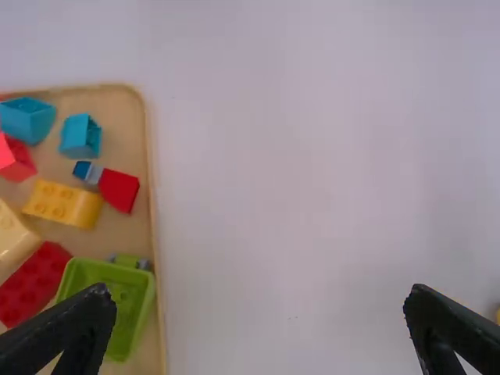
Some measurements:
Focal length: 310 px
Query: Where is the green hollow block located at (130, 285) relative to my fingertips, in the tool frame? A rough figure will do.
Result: Left by 10 cm, down by 11 cm, forward by 12 cm
